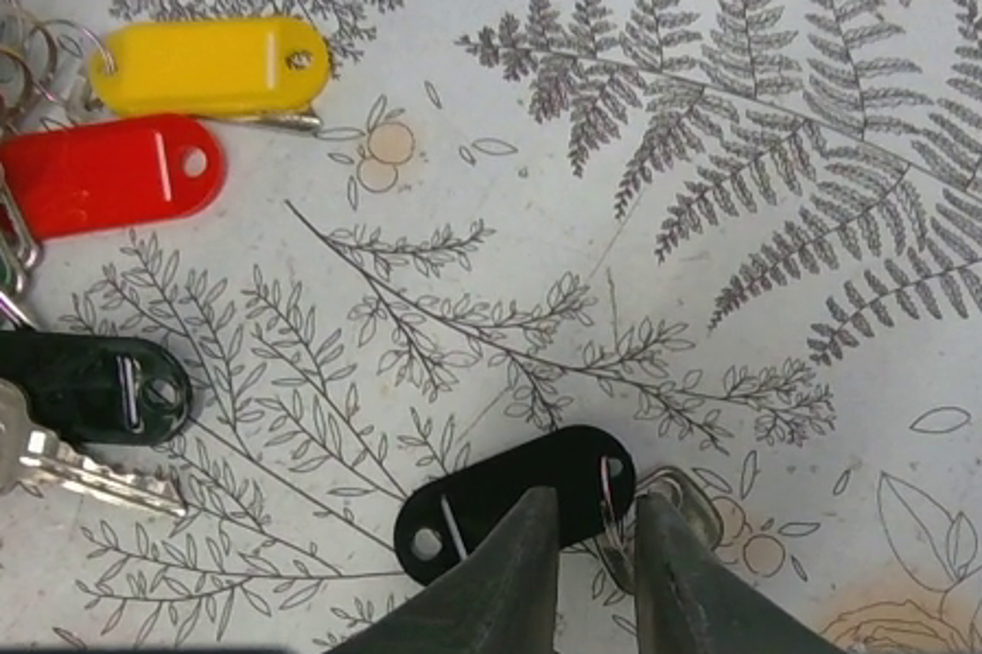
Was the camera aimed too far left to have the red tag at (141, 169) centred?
no
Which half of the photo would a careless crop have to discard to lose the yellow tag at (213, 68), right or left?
left
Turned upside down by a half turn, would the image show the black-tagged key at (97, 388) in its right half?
yes
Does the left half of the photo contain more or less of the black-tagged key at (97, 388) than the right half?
more
